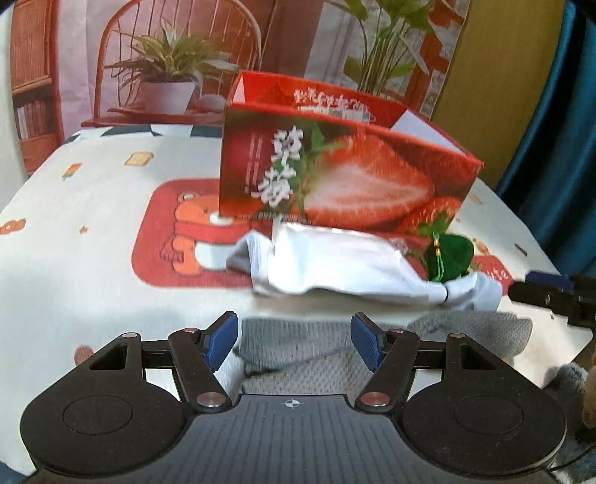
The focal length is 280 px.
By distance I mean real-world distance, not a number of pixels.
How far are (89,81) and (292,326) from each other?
0.720 meters

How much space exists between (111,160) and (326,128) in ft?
1.077

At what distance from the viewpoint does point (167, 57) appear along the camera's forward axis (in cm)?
46.6

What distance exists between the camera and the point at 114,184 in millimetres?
300

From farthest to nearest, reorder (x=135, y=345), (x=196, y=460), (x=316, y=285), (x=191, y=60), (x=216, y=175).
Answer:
(x=191, y=60) → (x=216, y=175) → (x=316, y=285) → (x=135, y=345) → (x=196, y=460)

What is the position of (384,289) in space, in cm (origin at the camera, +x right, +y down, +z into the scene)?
(7.7, 3.6, 23.4)

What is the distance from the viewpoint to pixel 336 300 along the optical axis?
242 mm

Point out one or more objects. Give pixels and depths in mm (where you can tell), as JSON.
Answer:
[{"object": "white cartoon-print tablecloth", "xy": [104, 194], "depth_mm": 283}, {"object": "red strawberry-print box", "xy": [335, 175], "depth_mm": 269}, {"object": "white cloth", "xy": [346, 264], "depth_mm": 240}, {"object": "grey knitted cloth", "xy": [309, 350]}, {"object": "small green pouch", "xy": [449, 257], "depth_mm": 262}]

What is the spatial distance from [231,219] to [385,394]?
0.261 meters

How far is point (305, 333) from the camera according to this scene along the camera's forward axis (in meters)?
0.200

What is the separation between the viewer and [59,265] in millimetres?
196

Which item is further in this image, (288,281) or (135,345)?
(288,281)

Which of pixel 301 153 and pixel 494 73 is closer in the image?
pixel 301 153

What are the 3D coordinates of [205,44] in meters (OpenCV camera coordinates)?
(-0.203, -0.453, 0.468)

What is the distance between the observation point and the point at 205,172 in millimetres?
353

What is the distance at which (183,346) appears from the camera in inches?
3.25

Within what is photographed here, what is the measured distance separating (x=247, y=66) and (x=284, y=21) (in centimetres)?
14.0

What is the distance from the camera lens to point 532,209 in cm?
54.5
